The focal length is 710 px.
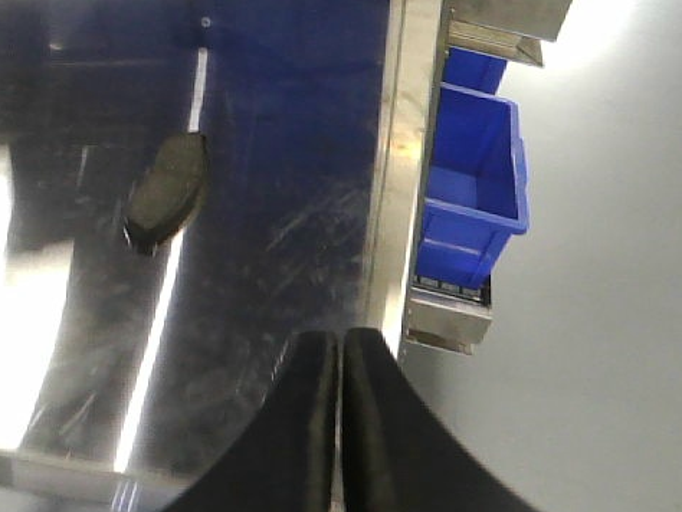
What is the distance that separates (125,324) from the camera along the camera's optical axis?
1.306 ft

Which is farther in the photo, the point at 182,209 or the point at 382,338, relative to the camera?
the point at 182,209

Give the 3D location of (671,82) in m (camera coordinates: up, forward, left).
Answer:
(0.516, 2.103, -0.980)

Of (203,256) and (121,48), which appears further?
(121,48)

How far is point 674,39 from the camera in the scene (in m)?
2.296

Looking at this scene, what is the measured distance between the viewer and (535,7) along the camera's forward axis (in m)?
0.777

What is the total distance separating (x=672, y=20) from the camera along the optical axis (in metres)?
2.383

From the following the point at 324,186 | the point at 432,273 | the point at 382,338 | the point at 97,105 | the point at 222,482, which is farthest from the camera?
the point at 432,273

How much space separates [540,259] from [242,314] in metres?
1.262

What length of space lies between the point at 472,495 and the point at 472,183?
1.457 m

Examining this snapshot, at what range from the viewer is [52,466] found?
34.0 centimetres

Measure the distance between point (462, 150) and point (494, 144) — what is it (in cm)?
7.9

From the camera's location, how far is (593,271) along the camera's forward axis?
5.088 feet

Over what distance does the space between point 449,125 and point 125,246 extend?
1.109 m

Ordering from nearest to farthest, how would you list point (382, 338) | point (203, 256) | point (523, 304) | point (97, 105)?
point (382, 338), point (203, 256), point (97, 105), point (523, 304)

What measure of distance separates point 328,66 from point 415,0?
153 millimetres

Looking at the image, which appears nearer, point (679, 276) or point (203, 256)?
point (203, 256)

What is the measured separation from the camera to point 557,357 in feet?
4.559

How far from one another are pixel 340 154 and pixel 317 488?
1.494 ft

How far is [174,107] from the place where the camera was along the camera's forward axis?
1.815ft

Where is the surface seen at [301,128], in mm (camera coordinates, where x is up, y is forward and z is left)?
(98, 542, 30)

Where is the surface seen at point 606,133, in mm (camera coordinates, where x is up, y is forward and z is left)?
(333, 1917, -717)

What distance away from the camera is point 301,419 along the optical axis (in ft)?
0.291
